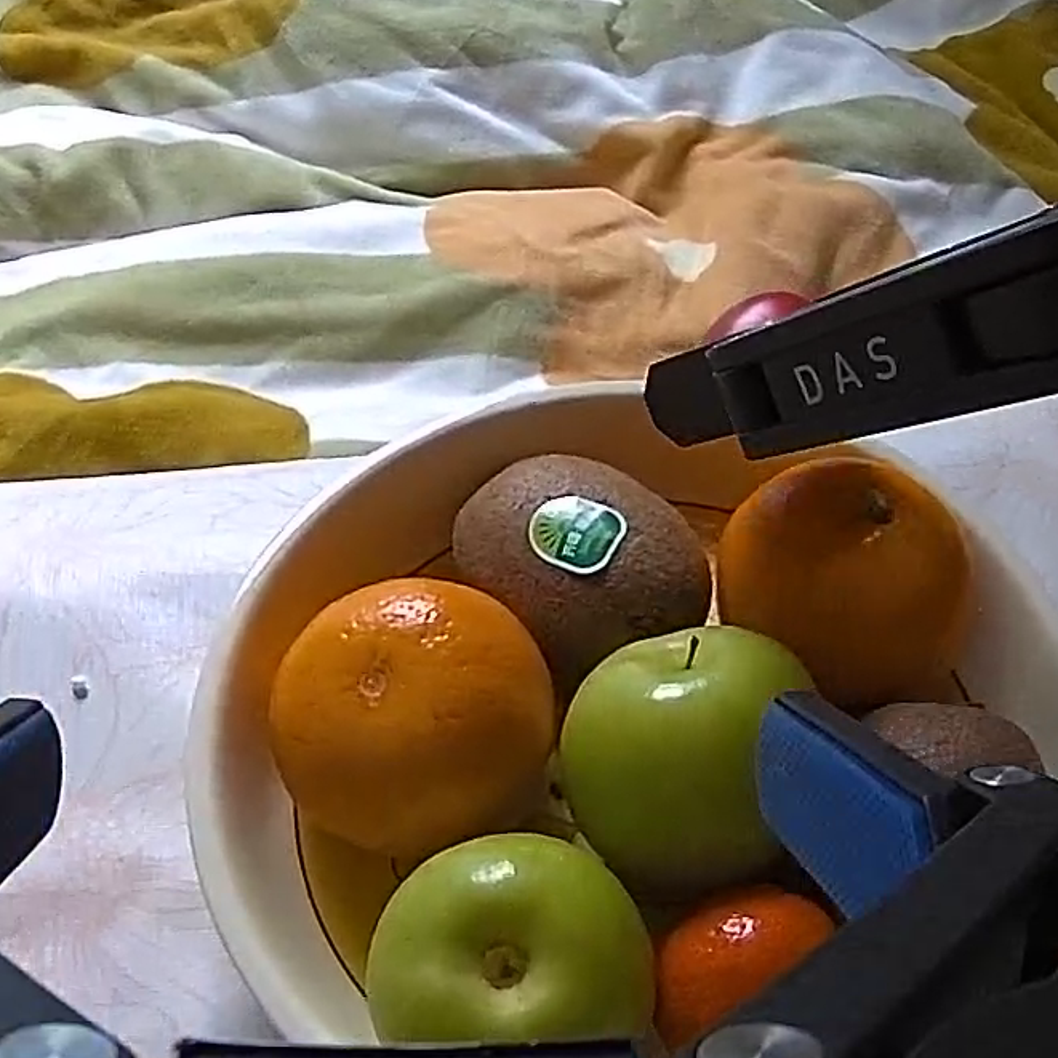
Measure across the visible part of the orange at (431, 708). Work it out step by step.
Physical size ≈ 5.8 cm
Opposite edges: (275, 766), (546, 667)
Size in pixels = √((546 − 275)² + (766 − 667)²) = 289 px
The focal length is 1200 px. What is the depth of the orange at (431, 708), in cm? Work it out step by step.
Depth = focal length × physical size ÷ size in pixels = 1200 × 5.8 ÷ 289 = 24.1 cm
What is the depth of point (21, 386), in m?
0.63
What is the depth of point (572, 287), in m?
0.63
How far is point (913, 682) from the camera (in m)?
0.24
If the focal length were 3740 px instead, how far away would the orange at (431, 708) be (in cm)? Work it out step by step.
Depth = focal length × physical size ÷ size in pixels = 3740 × 5.8 ÷ 289 = 75.1 cm
